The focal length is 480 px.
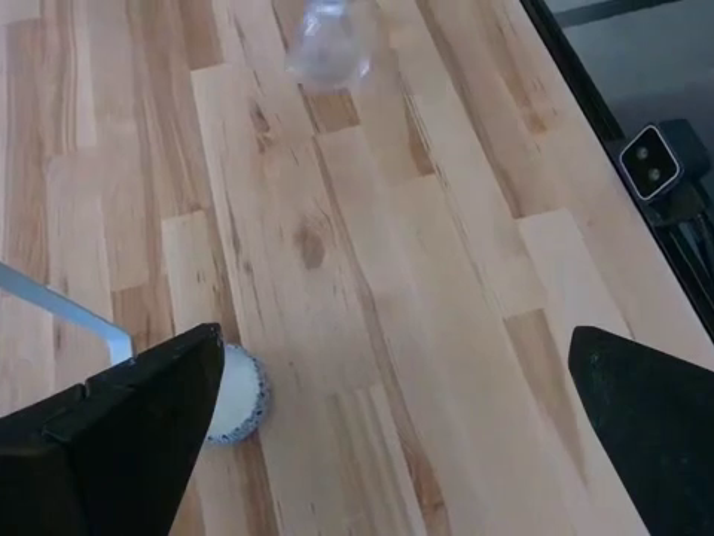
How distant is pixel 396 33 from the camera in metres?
0.448

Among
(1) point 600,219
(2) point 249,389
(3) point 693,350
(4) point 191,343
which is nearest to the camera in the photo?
(4) point 191,343

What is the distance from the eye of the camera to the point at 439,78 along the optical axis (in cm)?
42.7

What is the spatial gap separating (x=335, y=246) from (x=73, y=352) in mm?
202

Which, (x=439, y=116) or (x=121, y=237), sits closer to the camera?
(x=121, y=237)

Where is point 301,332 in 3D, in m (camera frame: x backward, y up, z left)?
(-0.342, -0.046, 0.040)

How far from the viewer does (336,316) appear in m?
0.346

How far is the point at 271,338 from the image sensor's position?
13.42 inches

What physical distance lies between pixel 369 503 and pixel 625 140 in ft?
1.114

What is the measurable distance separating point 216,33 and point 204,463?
378 millimetres

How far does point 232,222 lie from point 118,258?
0.299ft

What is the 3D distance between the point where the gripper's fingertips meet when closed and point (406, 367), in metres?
0.228

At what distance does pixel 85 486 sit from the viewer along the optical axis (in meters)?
0.062

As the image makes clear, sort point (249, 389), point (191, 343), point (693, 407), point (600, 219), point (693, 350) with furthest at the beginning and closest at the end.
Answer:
point (600, 219), point (693, 350), point (249, 389), point (191, 343), point (693, 407)

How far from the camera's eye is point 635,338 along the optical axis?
33.5 cm

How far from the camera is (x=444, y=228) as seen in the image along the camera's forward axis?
1.217 ft

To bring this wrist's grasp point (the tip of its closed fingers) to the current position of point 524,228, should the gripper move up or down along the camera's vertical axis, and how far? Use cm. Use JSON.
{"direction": "up", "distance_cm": 5.0}

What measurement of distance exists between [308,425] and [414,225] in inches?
6.51

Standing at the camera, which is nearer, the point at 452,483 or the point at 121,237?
the point at 452,483

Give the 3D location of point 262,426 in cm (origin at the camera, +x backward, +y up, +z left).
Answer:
(-31.8, -10.5, 6.3)

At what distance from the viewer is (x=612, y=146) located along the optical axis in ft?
1.281

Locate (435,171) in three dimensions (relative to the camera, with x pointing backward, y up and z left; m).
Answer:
(-0.390, 0.077, -0.063)

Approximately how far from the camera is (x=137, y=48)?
0.449 meters

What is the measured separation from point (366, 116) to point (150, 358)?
35.9 centimetres

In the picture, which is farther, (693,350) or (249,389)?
(693,350)

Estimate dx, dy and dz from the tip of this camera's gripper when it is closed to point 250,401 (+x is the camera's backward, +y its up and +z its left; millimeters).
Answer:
(-184, -61, 75)

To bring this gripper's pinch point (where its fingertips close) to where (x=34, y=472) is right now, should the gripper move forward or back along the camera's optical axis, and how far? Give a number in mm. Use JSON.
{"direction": "back", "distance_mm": 56}
